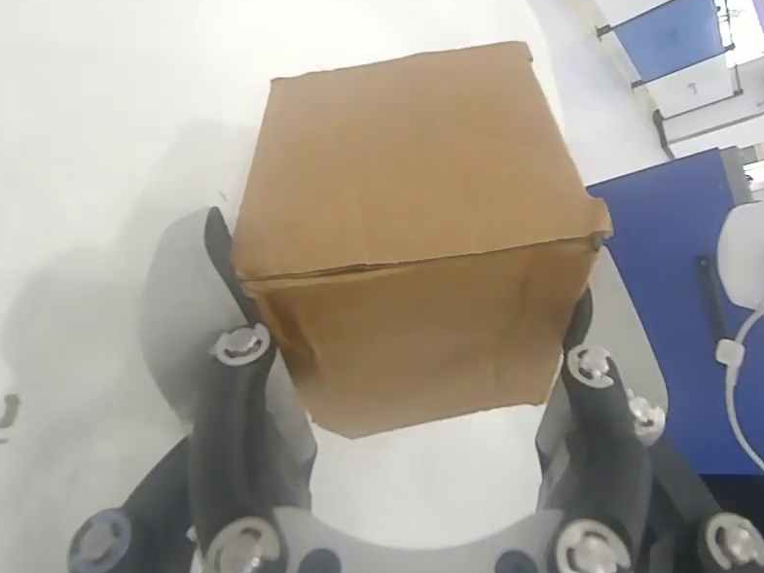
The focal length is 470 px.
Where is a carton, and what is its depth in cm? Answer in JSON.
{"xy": [412, 225], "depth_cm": 9.7}
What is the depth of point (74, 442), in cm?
11.6
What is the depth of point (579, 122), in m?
3.239
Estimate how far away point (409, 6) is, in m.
0.316
